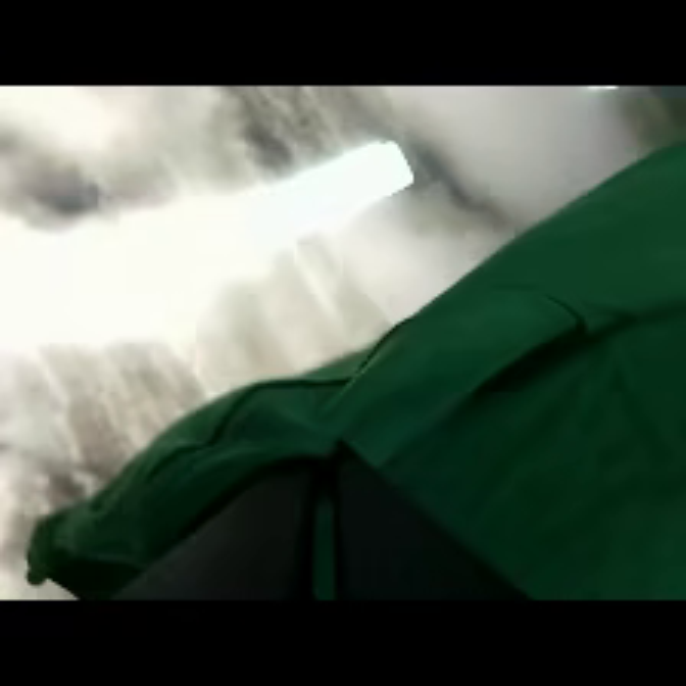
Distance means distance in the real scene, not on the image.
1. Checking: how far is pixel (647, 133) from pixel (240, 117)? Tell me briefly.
Going straight from pixel (647, 133) to pixel (240, 117) covers 0.262m.
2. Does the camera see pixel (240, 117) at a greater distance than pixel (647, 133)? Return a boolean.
false
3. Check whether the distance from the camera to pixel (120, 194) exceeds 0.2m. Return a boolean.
true
